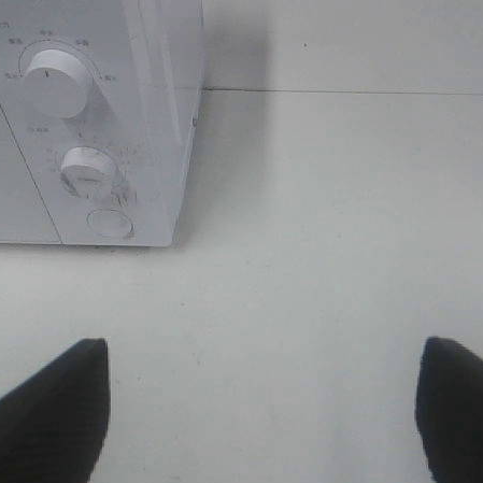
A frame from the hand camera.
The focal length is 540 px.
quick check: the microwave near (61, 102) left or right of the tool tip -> Left.
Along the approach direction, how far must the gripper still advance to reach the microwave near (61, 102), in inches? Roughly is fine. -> 9 in.
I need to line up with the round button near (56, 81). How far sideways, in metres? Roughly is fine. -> Left by 0.12 m.
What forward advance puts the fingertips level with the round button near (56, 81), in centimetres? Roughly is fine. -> 22 cm.
